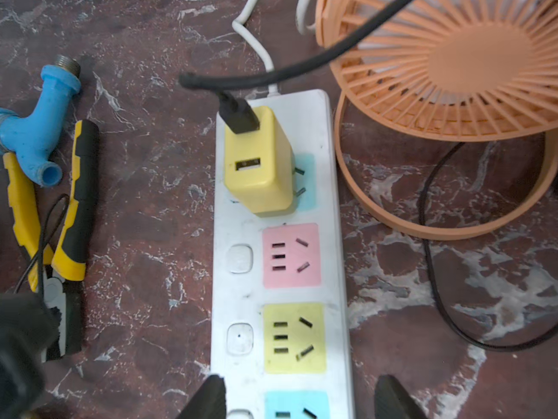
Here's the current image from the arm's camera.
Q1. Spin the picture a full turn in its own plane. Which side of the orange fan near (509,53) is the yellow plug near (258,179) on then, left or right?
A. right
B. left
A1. B. left

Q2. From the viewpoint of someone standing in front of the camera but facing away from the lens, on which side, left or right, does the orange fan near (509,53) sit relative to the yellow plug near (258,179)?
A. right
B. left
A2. A. right

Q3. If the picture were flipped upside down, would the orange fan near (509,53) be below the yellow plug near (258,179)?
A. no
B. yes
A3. B. yes

